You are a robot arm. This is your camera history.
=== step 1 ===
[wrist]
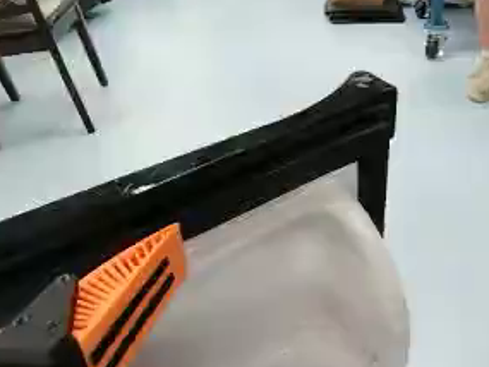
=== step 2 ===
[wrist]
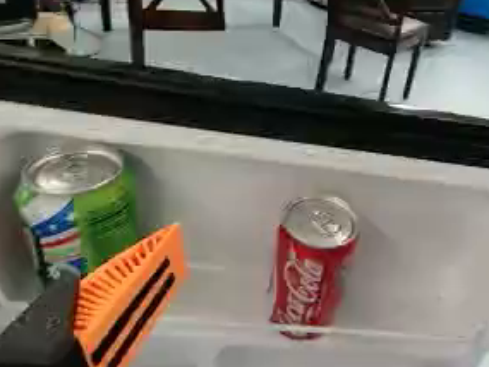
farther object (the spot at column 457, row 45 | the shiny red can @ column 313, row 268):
spot at column 457, row 45
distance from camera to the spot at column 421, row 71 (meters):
2.50
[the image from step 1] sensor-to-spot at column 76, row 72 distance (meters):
2.34
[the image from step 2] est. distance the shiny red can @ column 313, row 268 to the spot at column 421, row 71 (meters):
2.61
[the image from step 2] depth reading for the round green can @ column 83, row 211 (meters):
0.28
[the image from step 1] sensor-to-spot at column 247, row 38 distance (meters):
2.45
